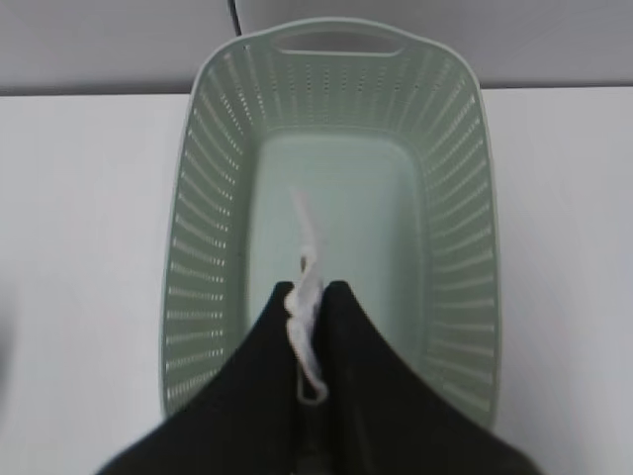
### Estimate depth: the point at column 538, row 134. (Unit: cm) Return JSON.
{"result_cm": 32.3}

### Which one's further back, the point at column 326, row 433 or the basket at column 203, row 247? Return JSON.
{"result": "basket at column 203, row 247"}

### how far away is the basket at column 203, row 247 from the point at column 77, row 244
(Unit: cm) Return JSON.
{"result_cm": 8.8}

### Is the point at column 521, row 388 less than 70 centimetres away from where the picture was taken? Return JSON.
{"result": true}

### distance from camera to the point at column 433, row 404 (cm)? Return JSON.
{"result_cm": 7.1}

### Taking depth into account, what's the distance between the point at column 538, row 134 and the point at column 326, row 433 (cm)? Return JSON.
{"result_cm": 29.3}

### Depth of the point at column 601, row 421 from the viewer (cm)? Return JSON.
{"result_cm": 28.3}

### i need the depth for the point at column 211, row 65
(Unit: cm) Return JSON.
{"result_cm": 26.3}

